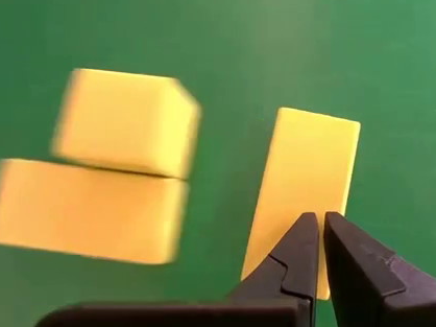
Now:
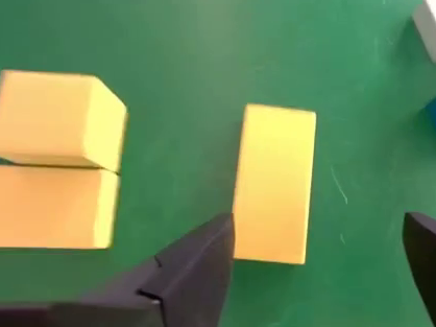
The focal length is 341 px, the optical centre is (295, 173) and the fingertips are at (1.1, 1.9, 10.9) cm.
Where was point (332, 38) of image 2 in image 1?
[429, 40]
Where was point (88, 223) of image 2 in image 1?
[150, 234]
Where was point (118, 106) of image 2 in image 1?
[186, 108]
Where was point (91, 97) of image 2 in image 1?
[163, 100]
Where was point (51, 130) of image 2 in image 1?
[120, 133]
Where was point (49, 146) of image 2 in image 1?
[116, 151]
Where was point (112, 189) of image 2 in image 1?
[176, 198]
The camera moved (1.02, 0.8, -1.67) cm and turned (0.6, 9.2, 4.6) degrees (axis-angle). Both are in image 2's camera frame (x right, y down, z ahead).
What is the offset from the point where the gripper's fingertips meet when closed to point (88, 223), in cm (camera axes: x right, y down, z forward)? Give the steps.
Match in image 1: (150, 234)
Lens distortion: small
With the camera's turn undone = (150, 234) rotated by (-0.6, -9.2, -4.6) degrees = (86, 258)
Shift in y = 258 − 223 = 35 px
Pixels from centre = 258 − 173 = 85 px
Depth = (focal length × move down − pixels from centre × move ahead) ÷ shift = (341 × 0.8 − 85 × (-1.67)) ÷ 35 = (272.8 − (-141.95)) ÷ 35 = 414.75 ÷ 35 = 11.8 cm
Right of the camera = (x − centre x) × depth ÷ focal length = (88 − 295) × 11.8 ÷ 341 = -7.2 cm
Down from the camera = (y − centre y) × depth ÷ focal length = (223 − 173) × 11.8 ÷ 341 = 1.7 cm
Offset = (right, down, depth) − fingertips = (-7.2, 1.7, 11.8) − (1.1, 1.9, 10.9) = (-8.3, -0.2, 0.9) cm
Between the fingers? no
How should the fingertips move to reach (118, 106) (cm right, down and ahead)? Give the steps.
Match in image 1: (186, 108)
Lens distortion: small
With the camera's turn undone = (186, 108) rotated by (-0.6, -9.2, -4.6) degrees = (117, 119)
Shift in y = 119 − 106 = 13 px
Pixels from centre = 119 − 173 = -54 px
Depth = (focal length × move down − pixels from centre × move ahead) ÷ shift = (341 × 0.8 − (-54) × (-1.67)) ÷ 13 = (272.8 − 90.18) ÷ 13 = 182.62 ÷ 13 = 14.0 cm
Right of the camera = (x − centre x) × depth ÷ focal length = (118 − 295) × 14.0 ÷ 341 = -7.3 cm
Down from the camera = (y − centre y) × depth ÷ focal length = (106 − 173) × 14.0 ÷ 341 = -2.8 cm
Offset = (right, down, depth) − fingertips = (-7.3, -2.8, 14.0) − (1.1, 1.9, 10.9) = (-8.4, -4.7, 3.1) cm
Between the fingers? no
